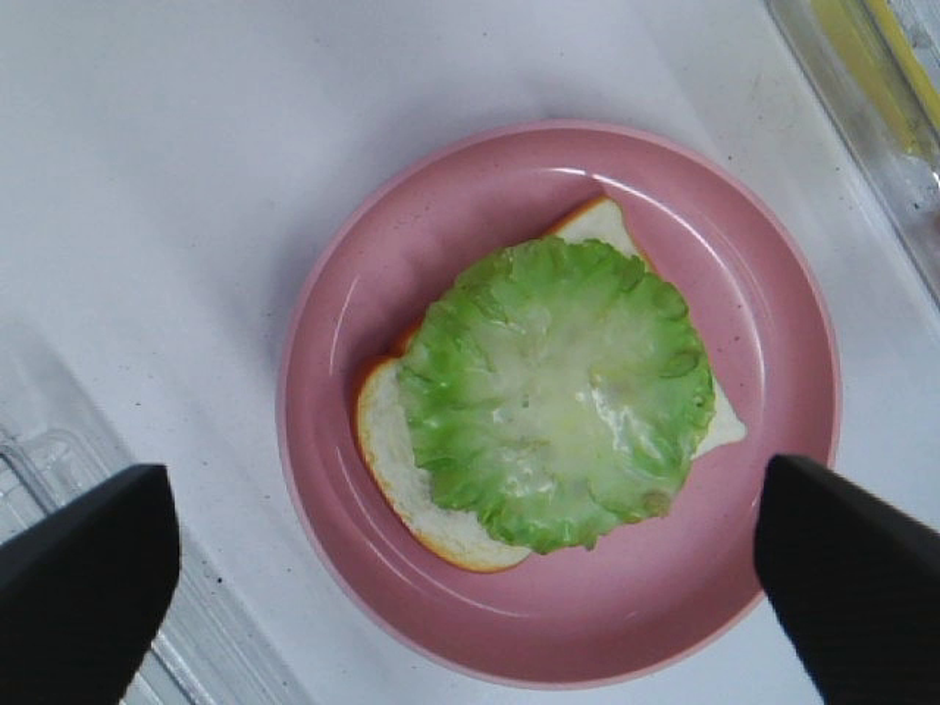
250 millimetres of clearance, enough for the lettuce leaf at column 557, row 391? yes
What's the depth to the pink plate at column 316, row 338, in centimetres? I'd estimate 27.1 centimetres.
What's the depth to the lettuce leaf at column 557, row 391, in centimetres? Close to 26.6 centimetres.
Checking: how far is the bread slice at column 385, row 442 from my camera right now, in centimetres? Roughly 26.4 centimetres.
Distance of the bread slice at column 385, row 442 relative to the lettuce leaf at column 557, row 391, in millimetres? Around 66 millimetres.
